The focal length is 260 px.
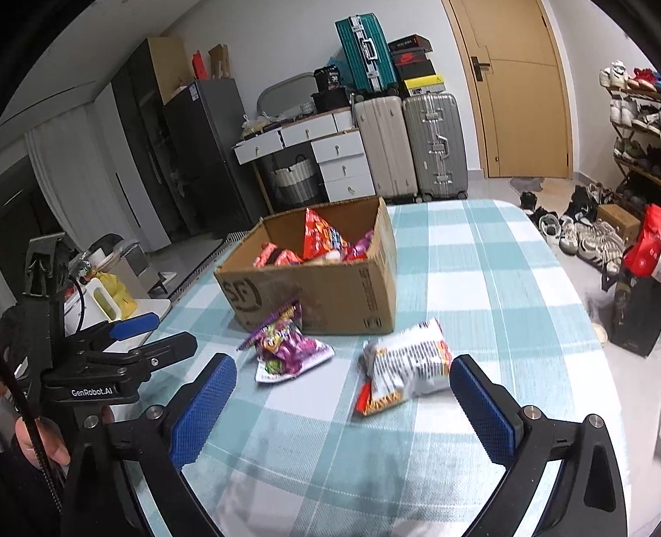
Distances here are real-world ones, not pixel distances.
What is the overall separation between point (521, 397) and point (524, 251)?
0.258 metres

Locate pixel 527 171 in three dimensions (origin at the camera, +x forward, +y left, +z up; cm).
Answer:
(180.2, -179.6, 93.1)

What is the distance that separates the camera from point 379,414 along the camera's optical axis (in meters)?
0.210

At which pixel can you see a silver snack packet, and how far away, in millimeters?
[408, 365], 194 millimeters

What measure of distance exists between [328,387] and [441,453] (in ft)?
0.436

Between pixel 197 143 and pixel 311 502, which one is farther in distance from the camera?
pixel 197 143

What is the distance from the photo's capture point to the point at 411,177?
1.752 meters

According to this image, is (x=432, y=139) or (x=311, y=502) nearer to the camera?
(x=311, y=502)

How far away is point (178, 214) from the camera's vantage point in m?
2.648

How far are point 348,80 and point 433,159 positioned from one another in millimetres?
870

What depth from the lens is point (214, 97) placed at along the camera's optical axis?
1.812 meters

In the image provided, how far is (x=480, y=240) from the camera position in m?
0.395

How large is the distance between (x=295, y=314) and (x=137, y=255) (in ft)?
6.372

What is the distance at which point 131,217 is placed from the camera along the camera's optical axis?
2790mm

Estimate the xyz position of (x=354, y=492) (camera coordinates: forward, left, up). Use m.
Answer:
(0.152, -0.016, -0.178)

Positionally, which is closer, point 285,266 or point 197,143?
point 285,266

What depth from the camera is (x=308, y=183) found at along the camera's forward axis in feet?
7.021

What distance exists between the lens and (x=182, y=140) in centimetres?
202.1
